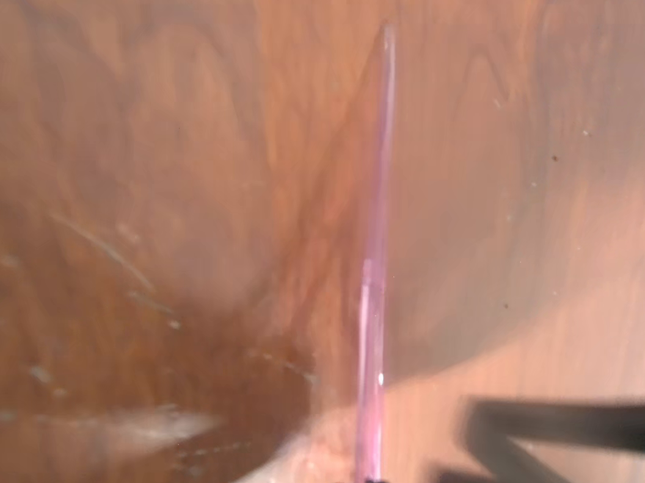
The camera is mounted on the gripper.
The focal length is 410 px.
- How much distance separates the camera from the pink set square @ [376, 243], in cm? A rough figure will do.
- approximately 11 centimeters
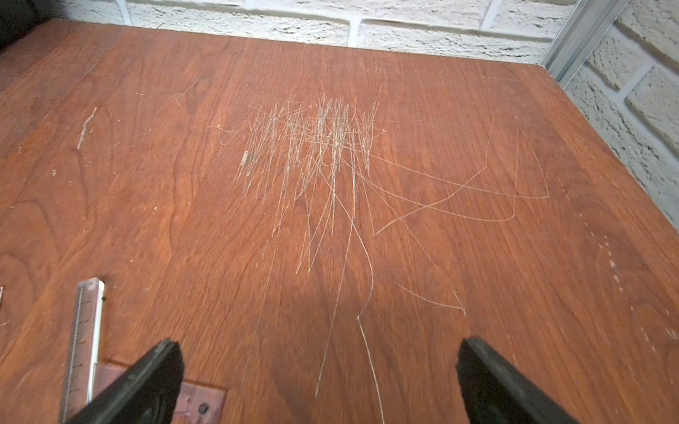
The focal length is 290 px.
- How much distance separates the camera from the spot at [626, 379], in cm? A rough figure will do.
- approximately 17 centimeters
